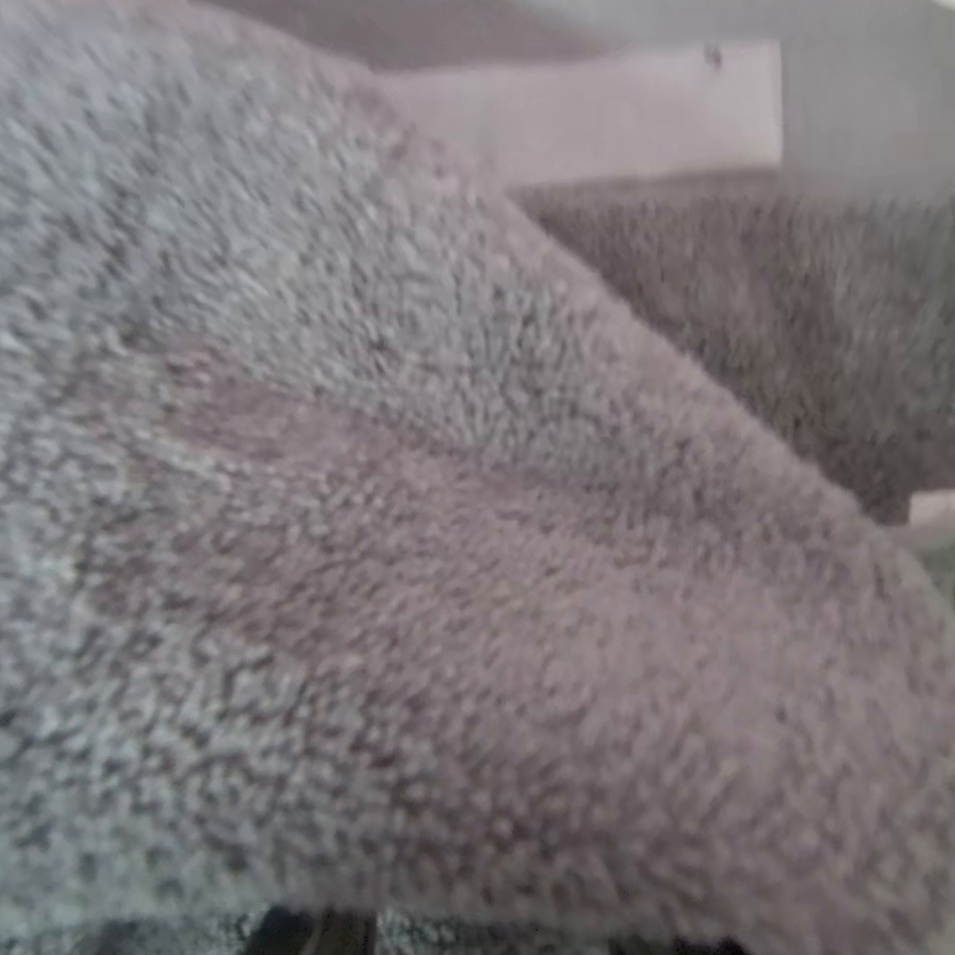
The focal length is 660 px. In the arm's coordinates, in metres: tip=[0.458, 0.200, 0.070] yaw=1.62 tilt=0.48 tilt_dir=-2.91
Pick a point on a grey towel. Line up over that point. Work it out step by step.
Grey towel: pixel (8, 369)
Going straight down, the gripper lands at: (500, 682)
Error right in the image ≈ -0.052 m
Error up in the image ≈ 0.059 m
Image right, in the arm's axes = (cos(yaw), sin(yaw)) = (cos(1.62), sin(1.62)) = (-0.049, 0.999)
Image up, in the arm's axes = (-sin(yaw), cos(yaw)) = (-0.999, -0.049)
Move = error right × image right + error up × image up = -0.052 × (-0.049, 0.999) + 0.059 × (-0.999, -0.049) = (-0.056, -0.055) m
Target = tip + move = (0.458, 0.200) + (-0.056, -0.055) = (0.402, 0.145) m
Distance to move = √((-0.056)² + (-0.055)²) = 0.078 m
Already lined up (within 0.02 m)? 0.078 ≥ 0.02, so no
